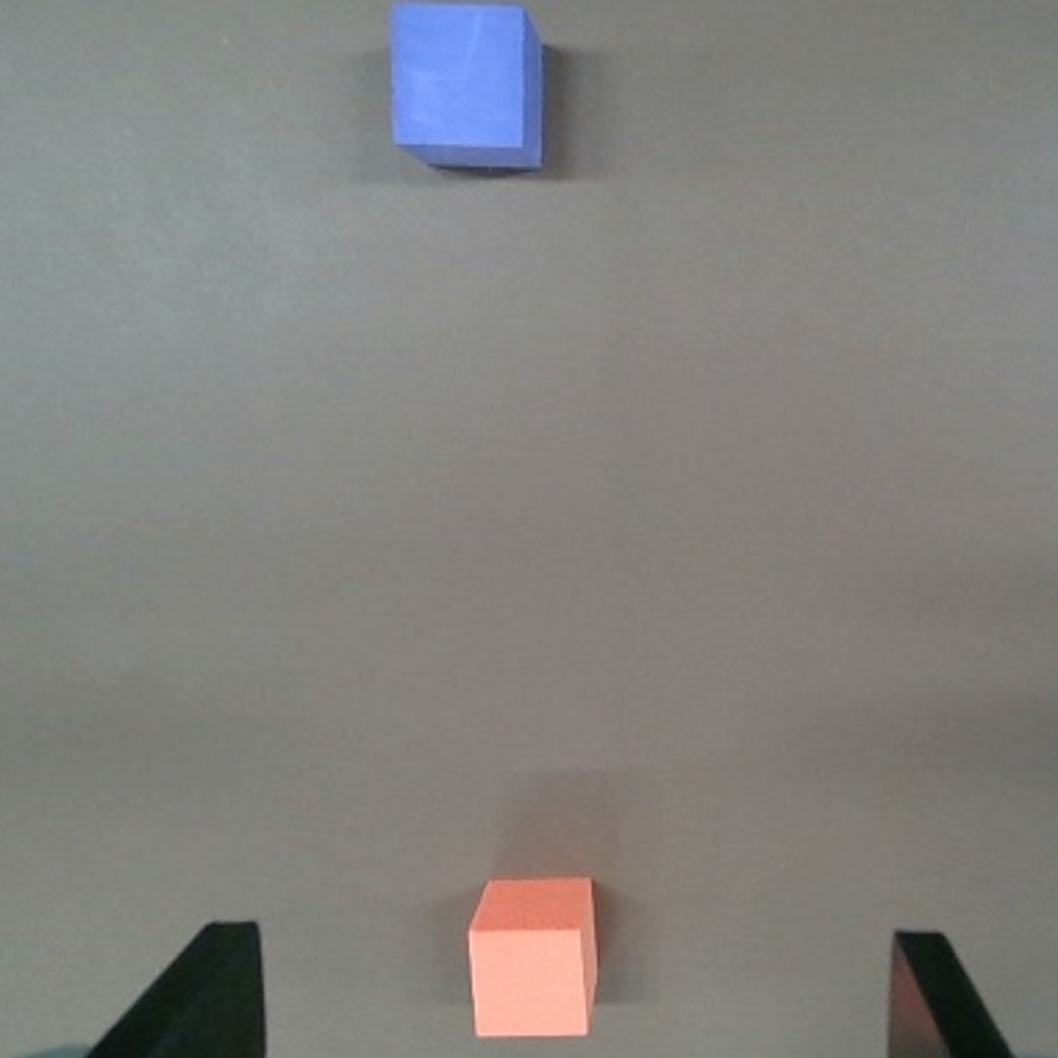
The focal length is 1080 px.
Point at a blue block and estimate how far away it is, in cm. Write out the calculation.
Position in the image: (467, 62)
Edge pixels: (392, 86), (540, 86)
Size in pixels = 540 − 392 = 148 px
Real size ≈ 6.7 cm
Distance = focal length × real size ÷ size in pixels = 1080 × 6.7 ÷ 148 = 48.9 cm
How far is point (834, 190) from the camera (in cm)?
54.3
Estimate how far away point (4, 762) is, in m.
0.617
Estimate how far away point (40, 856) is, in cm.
62.9
